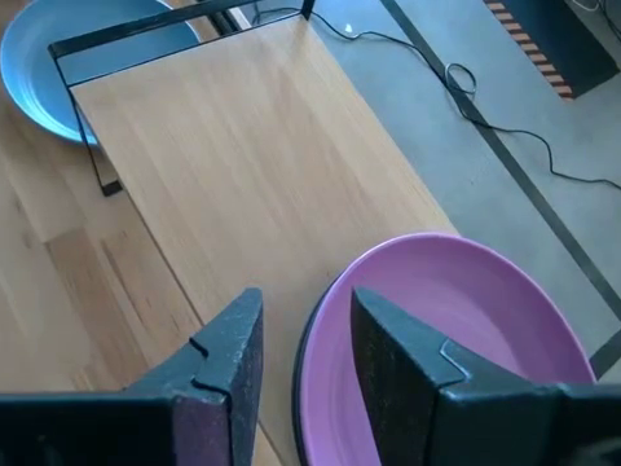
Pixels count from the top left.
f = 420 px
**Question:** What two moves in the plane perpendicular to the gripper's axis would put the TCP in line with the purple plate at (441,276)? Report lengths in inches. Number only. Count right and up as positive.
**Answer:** 3.9, -2.6

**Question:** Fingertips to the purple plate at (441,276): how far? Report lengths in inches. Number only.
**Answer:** 7.5

